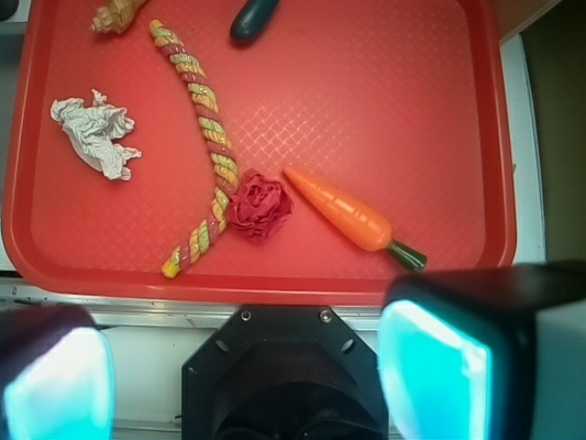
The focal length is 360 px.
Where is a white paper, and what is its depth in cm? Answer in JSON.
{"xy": [95, 134], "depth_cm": 25.6}
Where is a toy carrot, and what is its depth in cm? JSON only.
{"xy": [349, 217], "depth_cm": 26.1}
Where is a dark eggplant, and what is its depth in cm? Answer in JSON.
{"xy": [257, 4], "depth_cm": 28.3}
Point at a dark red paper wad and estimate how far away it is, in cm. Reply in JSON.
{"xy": [257, 202], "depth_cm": 24.2}
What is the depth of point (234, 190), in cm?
26.5
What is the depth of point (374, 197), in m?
0.28
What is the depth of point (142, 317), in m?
0.27
